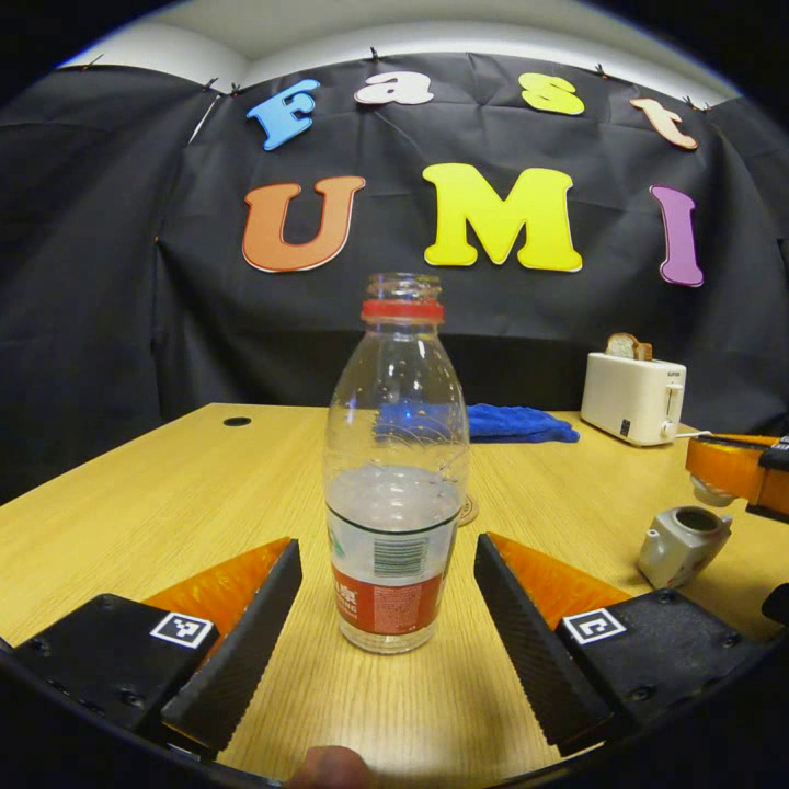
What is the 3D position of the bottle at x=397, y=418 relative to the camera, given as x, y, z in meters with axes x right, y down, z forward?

(0.002, 0.005, 0.113)

